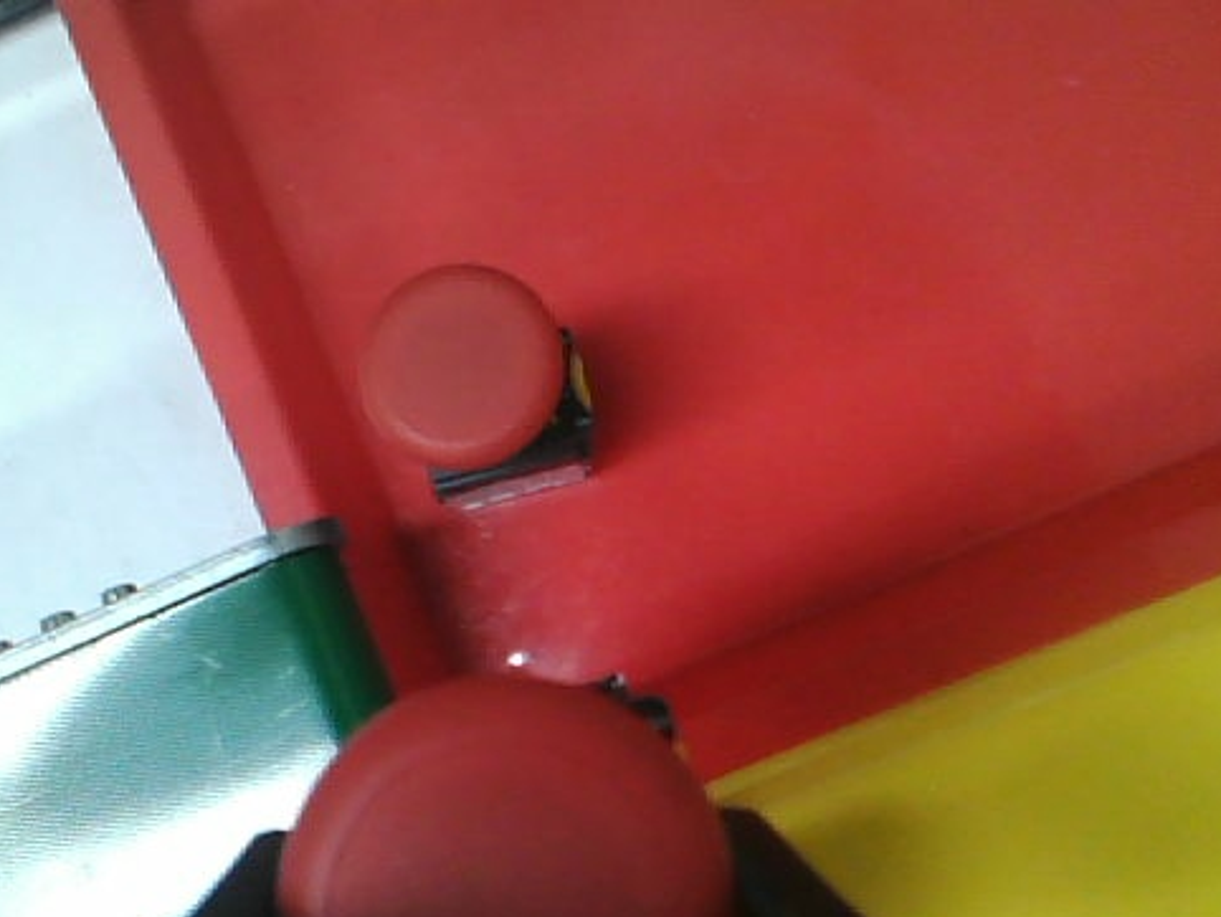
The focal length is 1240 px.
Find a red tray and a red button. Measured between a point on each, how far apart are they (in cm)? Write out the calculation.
Red tray: at (910, 277), depth ~ 27.7 cm
Red button: at (464, 348), depth ~ 21.9 cm
Difference across the image ~ 10.0 cm
Depth difference = 27.7 - 21.9 = 5.8 cm
Total distance = sqrt(difference across the image**2 + depth difference**2) = sqrt(10.0**2 + 5.8**2) = 11.6 cm
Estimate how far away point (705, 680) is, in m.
0.263
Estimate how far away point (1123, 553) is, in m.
0.244
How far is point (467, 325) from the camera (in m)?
0.219
